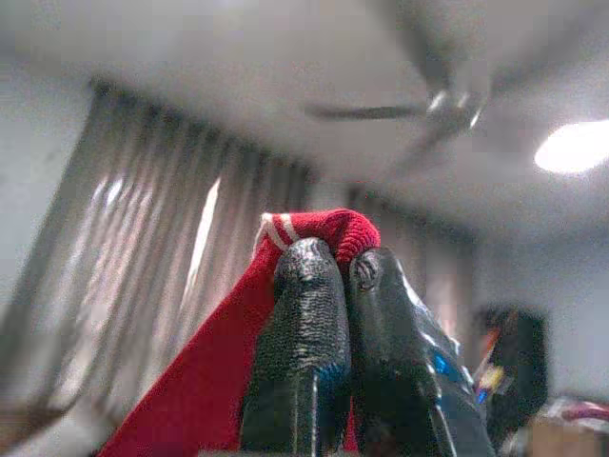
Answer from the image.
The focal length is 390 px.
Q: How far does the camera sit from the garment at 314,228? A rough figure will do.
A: ~10cm
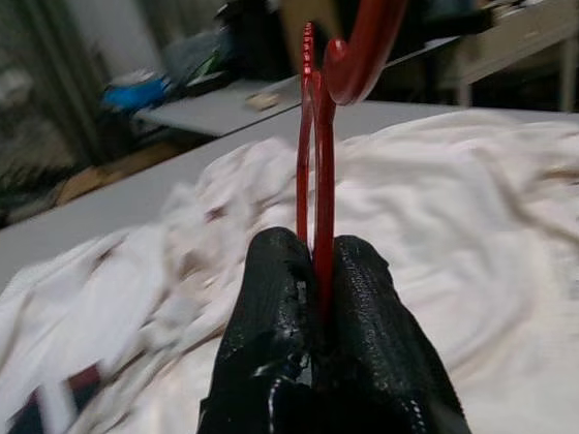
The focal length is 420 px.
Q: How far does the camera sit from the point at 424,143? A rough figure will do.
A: ~38cm
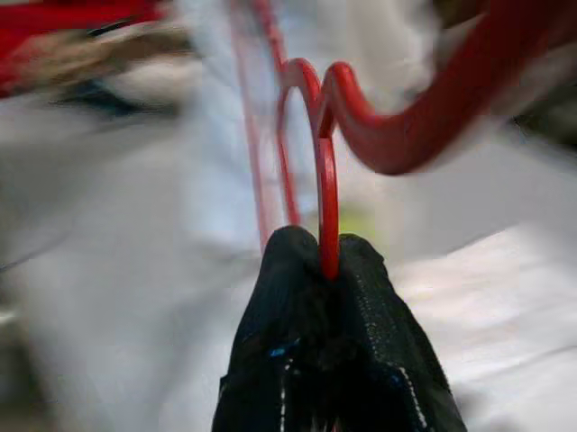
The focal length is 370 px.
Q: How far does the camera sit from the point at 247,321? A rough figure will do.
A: ~7cm
